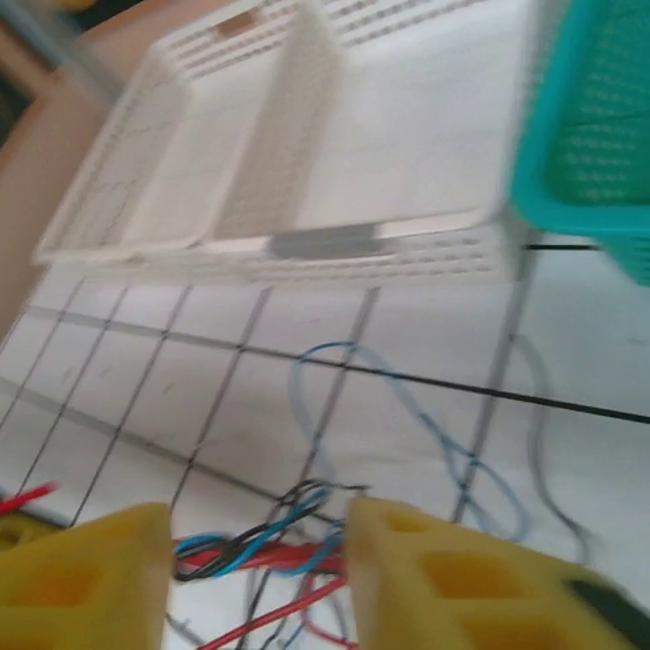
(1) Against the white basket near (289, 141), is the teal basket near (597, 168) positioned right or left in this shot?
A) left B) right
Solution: B
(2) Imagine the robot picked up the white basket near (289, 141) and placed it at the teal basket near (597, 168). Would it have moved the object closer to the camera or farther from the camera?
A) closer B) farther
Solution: A
